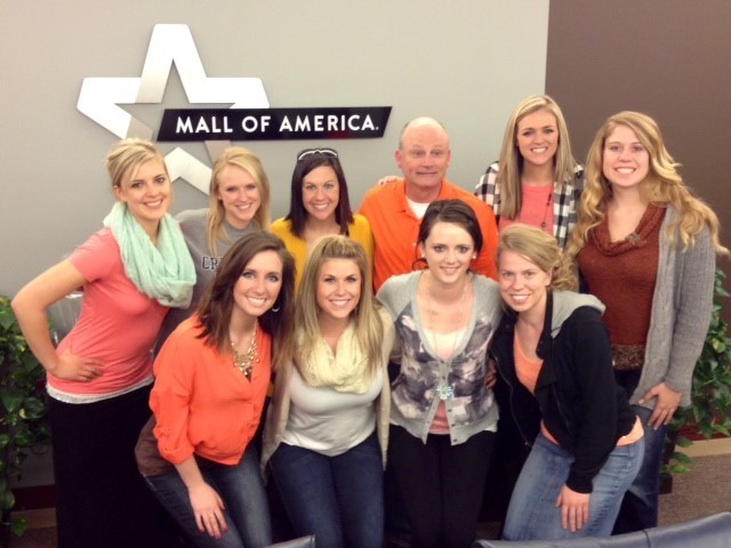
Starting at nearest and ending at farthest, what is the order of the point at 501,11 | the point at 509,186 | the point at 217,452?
the point at 217,452
the point at 509,186
the point at 501,11

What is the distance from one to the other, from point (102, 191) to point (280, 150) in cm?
77

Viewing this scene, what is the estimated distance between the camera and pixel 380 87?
302 centimetres

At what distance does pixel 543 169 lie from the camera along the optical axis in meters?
2.60

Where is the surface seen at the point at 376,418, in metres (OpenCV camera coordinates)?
(0.04, 0.51, 2.38)

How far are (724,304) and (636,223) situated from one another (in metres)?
1.78

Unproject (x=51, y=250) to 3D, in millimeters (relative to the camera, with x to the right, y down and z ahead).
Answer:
(-1331, -99, 2867)

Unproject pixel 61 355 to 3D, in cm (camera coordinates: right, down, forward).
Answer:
(-98, 26, 218)

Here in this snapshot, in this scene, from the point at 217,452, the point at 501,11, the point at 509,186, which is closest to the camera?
the point at 217,452

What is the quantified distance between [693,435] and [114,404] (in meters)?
2.98

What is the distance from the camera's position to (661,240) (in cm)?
222

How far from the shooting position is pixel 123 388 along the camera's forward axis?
2.29 m

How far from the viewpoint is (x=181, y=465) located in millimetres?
2041

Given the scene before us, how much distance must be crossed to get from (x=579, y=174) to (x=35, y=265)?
7.47 ft

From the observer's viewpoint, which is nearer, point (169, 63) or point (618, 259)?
point (618, 259)

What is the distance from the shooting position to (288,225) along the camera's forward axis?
2.58 metres

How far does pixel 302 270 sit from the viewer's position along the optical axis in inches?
98.0

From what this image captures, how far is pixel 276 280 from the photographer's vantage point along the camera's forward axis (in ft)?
6.81

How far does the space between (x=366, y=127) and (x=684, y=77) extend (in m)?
1.63

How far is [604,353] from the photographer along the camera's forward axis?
79.6 inches

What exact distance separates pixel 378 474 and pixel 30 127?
6.41ft

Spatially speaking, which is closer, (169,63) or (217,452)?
(217,452)

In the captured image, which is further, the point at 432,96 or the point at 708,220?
the point at 432,96
